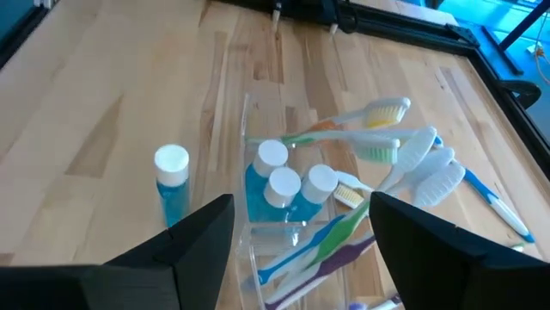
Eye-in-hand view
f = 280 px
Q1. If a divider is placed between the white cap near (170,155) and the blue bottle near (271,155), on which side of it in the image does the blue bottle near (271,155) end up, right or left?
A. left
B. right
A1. B. right

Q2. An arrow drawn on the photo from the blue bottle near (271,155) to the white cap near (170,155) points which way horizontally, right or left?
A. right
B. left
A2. B. left

